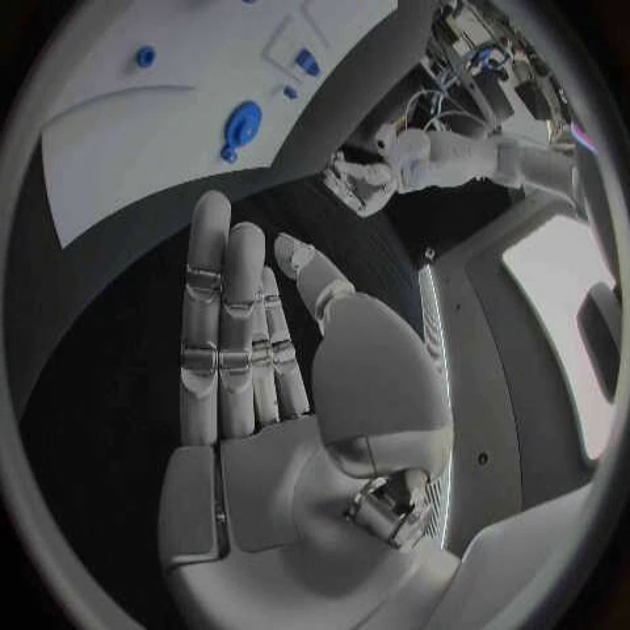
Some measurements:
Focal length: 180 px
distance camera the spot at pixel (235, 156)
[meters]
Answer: 0.21 m
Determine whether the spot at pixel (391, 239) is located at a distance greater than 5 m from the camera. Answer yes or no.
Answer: no
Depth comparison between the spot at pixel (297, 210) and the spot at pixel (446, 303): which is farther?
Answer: the spot at pixel (446, 303)
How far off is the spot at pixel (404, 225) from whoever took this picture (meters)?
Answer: 2.55 m
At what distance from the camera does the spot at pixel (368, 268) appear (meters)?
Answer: 1.35 m
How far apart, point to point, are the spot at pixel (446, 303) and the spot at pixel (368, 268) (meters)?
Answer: 1.40 m
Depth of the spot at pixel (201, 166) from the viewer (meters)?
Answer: 0.20 m
